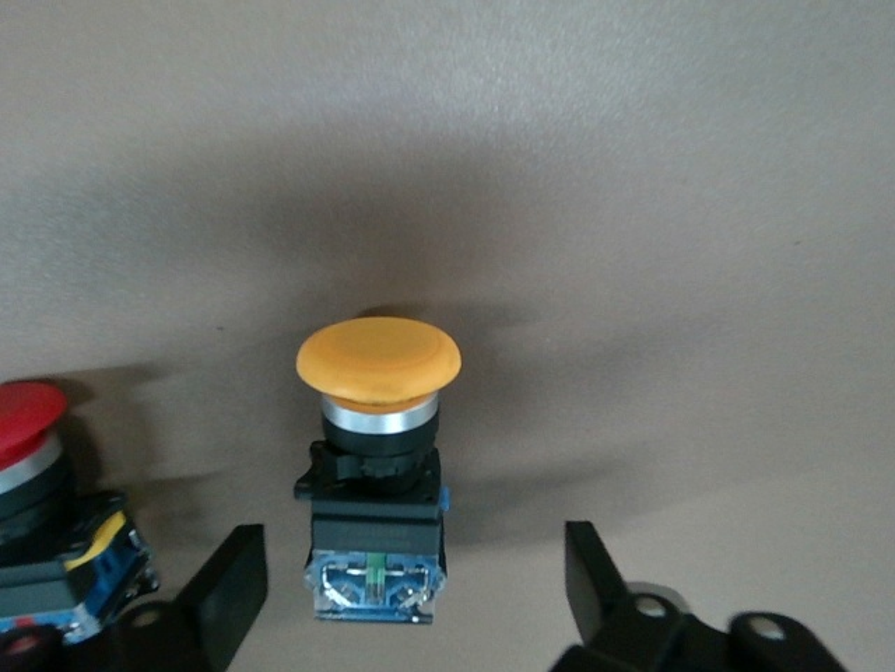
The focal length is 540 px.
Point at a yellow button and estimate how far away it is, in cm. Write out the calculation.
Pixel: (378, 364)
Edge pixels: (297, 364), (460, 364)
Size in the image = 460 - 297 = 163 px
True size ≈ 3.9 cm
Distance = focal length · true size / size in the image = 540 · 3.9 / 163 = 12.9 cm
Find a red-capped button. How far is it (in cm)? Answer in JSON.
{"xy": [32, 406], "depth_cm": 13.9}
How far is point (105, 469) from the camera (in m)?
0.16
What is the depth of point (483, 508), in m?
0.17
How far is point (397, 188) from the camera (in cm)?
13.9
